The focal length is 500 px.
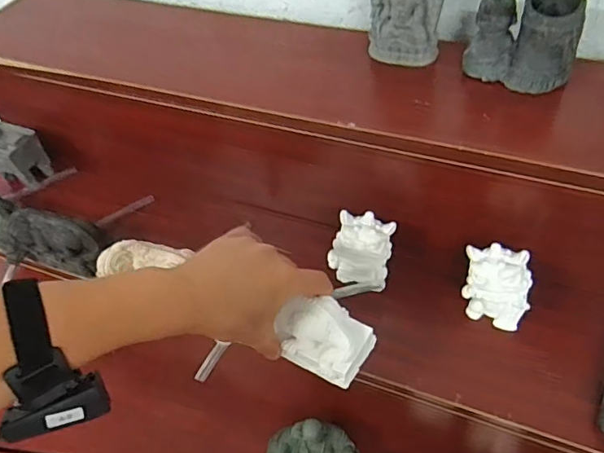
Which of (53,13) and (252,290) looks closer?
(252,290)

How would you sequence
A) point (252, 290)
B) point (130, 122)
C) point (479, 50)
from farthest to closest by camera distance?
point (130, 122), point (479, 50), point (252, 290)

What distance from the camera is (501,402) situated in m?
0.55

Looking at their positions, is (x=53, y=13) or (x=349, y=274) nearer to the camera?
(x=349, y=274)

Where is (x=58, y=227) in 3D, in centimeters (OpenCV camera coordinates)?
(-32.6, 0.3, 70.3)

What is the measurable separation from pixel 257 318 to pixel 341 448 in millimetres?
318

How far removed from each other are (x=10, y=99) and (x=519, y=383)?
0.87m

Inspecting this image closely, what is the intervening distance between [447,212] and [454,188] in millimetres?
32

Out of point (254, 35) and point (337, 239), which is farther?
point (254, 35)

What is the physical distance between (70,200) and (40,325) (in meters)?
0.58

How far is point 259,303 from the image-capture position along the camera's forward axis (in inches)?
17.02

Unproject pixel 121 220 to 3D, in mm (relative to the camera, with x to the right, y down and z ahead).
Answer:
(-267, -8, 772)

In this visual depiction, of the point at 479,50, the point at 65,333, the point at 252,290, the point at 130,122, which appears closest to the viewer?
the point at 65,333

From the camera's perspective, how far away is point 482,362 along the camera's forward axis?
1.902 feet

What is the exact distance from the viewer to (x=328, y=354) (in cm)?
47.2

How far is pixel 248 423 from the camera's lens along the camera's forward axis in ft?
2.35

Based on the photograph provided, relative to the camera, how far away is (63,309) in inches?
14.03

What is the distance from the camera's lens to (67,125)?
848 millimetres

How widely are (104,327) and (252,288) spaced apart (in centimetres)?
11.7

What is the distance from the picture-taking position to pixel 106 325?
0.37m

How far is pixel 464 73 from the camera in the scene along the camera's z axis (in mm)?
614

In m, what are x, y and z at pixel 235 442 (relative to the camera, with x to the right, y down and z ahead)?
(-0.094, 0.308, 0.708)

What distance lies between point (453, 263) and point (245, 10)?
0.51 metres
